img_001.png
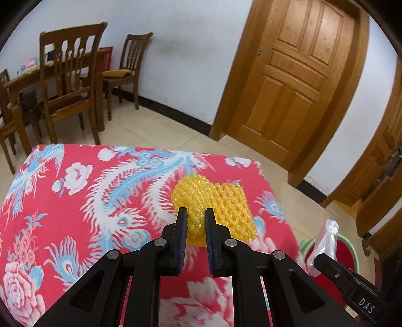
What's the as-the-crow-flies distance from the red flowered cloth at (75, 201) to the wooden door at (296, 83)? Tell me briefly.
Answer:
About 1.53 m apart.
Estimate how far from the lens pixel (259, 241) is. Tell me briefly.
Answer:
Somewhere near 0.21 m.
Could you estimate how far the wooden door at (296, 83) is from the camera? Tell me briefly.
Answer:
0.97 m.
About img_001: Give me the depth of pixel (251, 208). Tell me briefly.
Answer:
About 0.26 m.
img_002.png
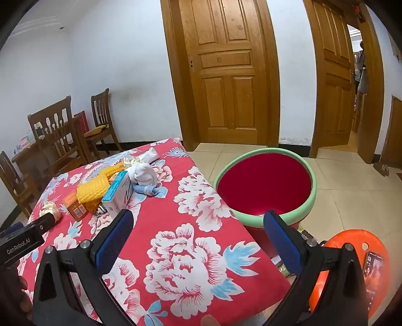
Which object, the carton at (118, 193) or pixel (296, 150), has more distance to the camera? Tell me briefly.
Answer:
Pixel (296, 150), by depth.
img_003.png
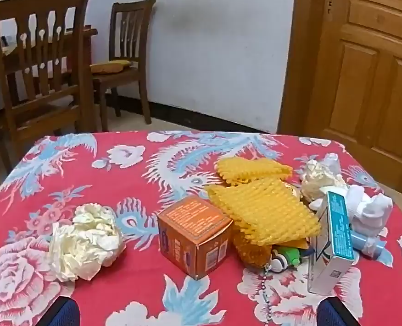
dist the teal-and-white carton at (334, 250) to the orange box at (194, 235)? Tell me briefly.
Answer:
I'd say 0.11 m.
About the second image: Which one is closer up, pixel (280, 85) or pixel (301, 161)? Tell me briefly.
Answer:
Closer: pixel (301, 161)
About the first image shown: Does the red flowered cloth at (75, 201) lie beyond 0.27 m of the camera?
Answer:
No
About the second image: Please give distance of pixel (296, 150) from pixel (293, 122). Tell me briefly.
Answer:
Best guess: 0.28 m.
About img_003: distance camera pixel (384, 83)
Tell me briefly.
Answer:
It's roughly 1.29 m from the lens.
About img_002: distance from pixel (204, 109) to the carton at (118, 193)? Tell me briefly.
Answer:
About 1.53 m.
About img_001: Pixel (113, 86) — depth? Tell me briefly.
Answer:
Pixel (113, 86) sits about 1.13 m away.
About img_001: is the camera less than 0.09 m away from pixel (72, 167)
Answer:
No
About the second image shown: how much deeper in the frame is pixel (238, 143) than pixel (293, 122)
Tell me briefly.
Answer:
by 0.51 m
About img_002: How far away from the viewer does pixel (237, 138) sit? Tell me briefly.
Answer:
Roughly 1.66 m.
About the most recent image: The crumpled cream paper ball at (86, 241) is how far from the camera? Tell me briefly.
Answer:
It's 0.21 m away.
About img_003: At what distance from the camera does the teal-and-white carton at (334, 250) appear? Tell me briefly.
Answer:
Around 0.19 m.
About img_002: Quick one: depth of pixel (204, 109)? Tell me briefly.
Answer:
1.61 m, roughly.
